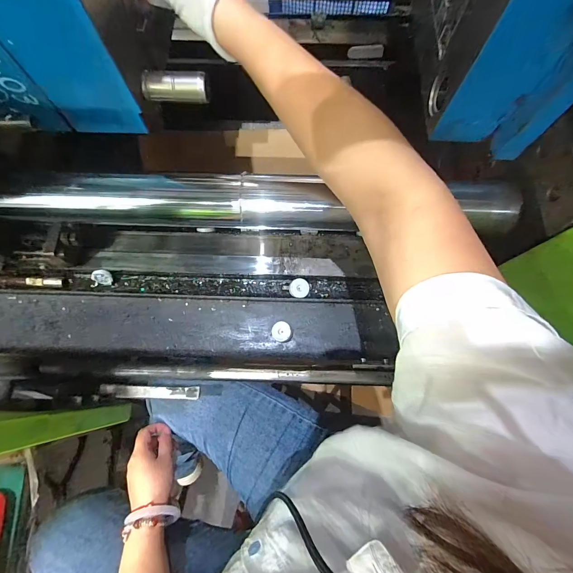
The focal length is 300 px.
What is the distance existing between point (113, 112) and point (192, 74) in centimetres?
9.8

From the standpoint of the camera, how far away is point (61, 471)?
663 millimetres

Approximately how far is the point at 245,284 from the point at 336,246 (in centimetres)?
15.5

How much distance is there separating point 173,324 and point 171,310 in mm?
23

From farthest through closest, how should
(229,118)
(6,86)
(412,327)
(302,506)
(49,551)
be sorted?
(229,118)
(49,551)
(6,86)
(302,506)
(412,327)

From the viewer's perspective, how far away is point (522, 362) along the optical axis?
162 mm

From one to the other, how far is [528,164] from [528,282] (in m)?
0.137

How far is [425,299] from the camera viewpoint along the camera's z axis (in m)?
0.209

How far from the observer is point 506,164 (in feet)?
1.256

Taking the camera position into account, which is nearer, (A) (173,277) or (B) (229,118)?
(A) (173,277)

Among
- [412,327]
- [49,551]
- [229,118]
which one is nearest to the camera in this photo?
[412,327]

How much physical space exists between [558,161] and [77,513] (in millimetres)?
716

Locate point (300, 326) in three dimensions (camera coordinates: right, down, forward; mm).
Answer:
(22, 62, 468)

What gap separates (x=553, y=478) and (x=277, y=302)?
0.372 m

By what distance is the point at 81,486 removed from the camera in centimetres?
66.5

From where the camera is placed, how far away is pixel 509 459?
14.4 cm

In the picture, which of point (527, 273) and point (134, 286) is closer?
point (527, 273)

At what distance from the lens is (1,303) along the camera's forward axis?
47.7 centimetres

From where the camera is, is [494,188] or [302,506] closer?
[302,506]

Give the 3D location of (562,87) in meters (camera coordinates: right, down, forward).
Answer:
(0.250, -0.180, 0.275)

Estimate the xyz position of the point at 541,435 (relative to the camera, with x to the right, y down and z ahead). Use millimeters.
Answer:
(119, 70, 142)

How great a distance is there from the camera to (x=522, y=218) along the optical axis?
1.165 feet

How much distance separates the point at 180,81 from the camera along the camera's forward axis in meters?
0.330
